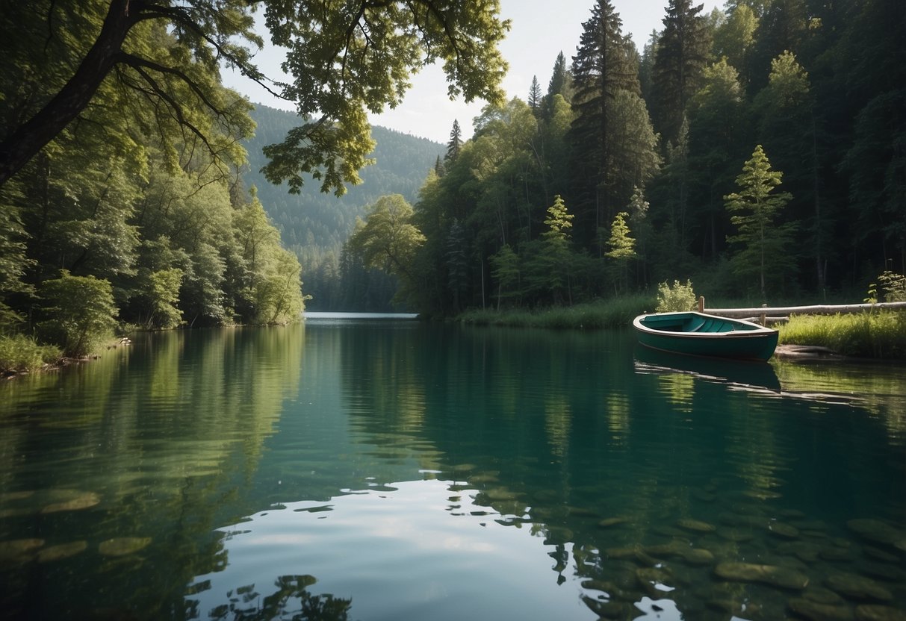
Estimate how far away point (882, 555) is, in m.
3.58
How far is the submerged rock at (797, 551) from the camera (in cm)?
365.8
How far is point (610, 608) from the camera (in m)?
2.96
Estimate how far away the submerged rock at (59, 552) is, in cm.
353.7
